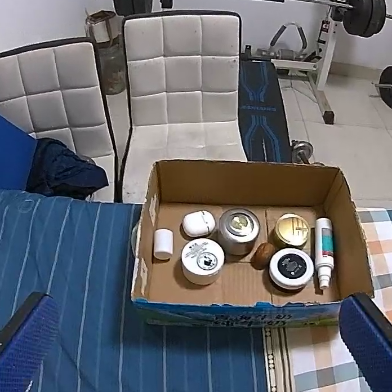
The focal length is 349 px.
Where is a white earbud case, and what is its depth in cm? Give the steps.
Pixel: (197, 223)
Edges: (180, 226), (215, 221)
Size in the image = √((215 − 180)² + (226 − 221)²) = 35 px
Physical size ≈ 6.5 cm
Distance from the camera = focal length × physical size ÷ size in the image = 349 × 6.5 ÷ 35 = 64.8 cm
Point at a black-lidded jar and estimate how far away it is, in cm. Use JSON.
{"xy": [290, 267], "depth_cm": 56.2}
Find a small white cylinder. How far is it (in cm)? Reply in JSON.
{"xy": [162, 243], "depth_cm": 61.0}
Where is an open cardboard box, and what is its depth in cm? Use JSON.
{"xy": [345, 203], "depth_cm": 56.5}
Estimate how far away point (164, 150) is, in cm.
125.6
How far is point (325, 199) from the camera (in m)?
0.651
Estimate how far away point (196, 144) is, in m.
1.270
